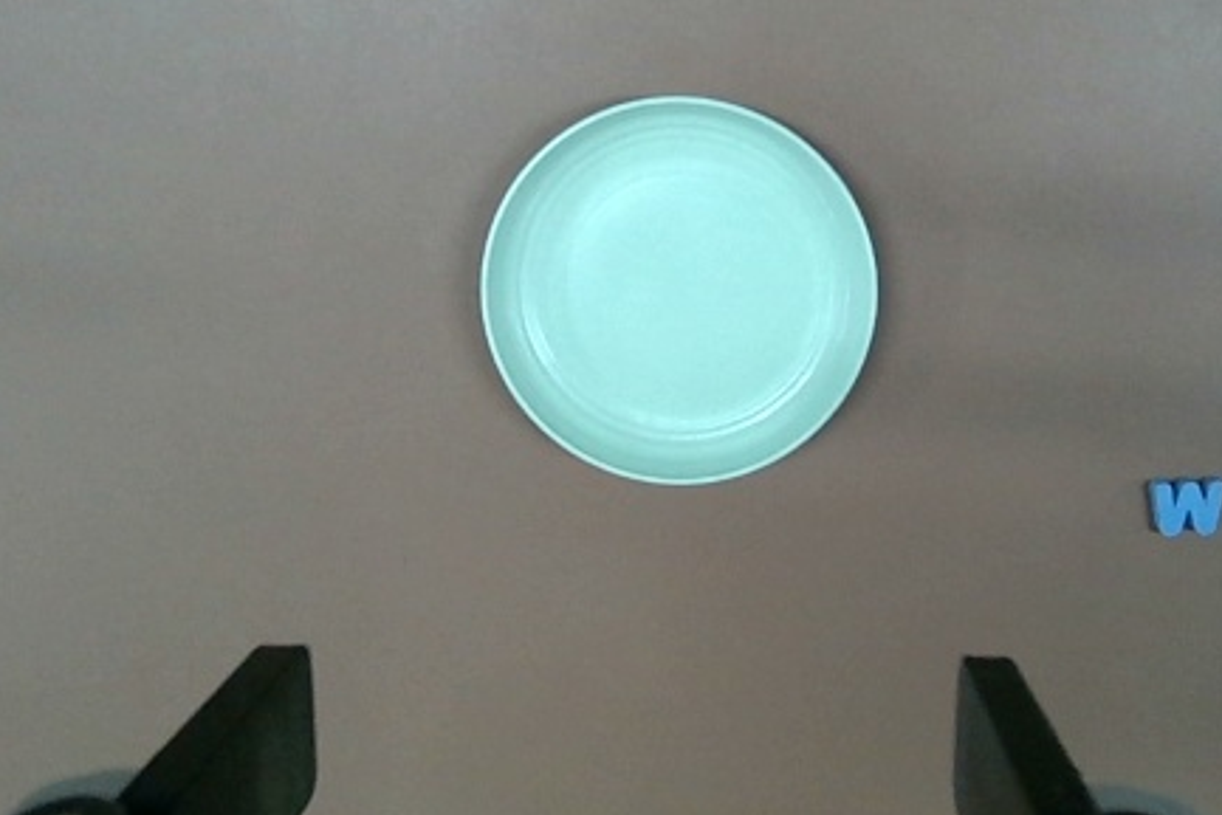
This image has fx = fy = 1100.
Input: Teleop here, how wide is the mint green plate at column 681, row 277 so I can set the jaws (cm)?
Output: 19.9
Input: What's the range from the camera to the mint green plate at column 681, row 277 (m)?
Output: 0.571
